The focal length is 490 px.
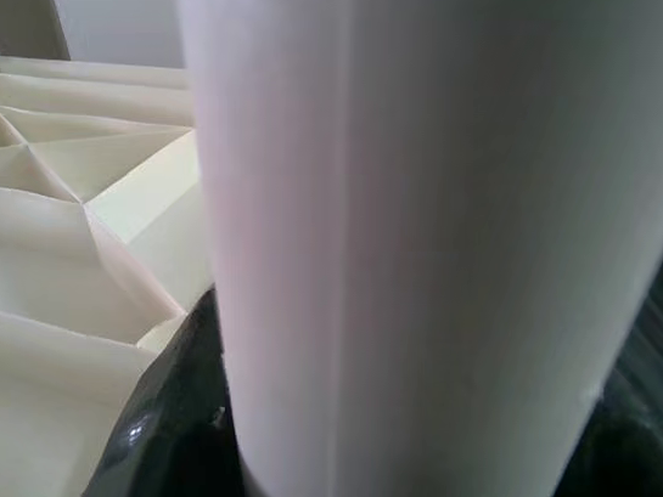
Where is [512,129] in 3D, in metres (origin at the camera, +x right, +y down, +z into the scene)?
(0.015, -0.010, 0.041)

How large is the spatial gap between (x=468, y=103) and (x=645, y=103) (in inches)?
0.68

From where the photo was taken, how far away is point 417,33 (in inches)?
1.51

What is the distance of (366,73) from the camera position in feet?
0.134

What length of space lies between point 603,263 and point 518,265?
1.1cm

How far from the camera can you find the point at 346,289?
0.051m

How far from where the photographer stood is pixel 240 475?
0.062 metres

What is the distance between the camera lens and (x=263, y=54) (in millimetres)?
45

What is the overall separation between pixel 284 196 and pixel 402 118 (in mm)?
15

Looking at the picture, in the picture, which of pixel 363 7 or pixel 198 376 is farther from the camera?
pixel 198 376

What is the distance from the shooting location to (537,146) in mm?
42

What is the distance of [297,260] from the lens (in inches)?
2.05

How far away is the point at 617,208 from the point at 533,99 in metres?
0.017

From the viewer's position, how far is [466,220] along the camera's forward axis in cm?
4.5

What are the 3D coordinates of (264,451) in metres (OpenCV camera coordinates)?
(-0.008, 0.024, 0.058)
